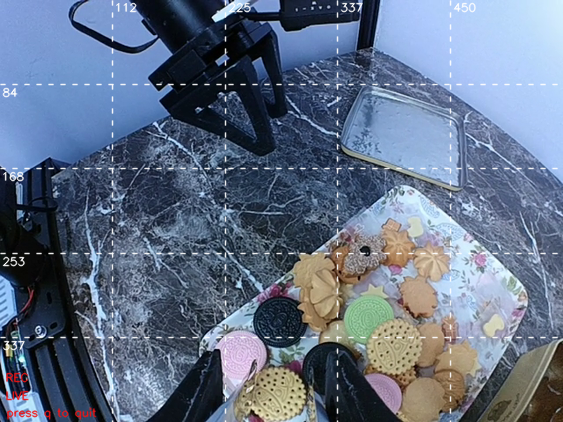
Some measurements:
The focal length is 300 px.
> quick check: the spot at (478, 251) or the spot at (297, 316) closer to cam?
the spot at (297, 316)
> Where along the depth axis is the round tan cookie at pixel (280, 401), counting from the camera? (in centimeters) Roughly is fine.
approximately 21 centimeters
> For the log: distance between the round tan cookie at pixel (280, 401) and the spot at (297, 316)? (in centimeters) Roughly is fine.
approximately 7 centimeters
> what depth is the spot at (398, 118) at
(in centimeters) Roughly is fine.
approximately 43 centimeters
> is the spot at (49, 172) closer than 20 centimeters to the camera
no
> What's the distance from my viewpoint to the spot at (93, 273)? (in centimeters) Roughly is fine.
approximately 29 centimeters
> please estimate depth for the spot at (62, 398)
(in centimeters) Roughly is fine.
approximately 21 centimeters
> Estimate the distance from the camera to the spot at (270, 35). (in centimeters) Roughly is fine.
approximately 22 centimeters
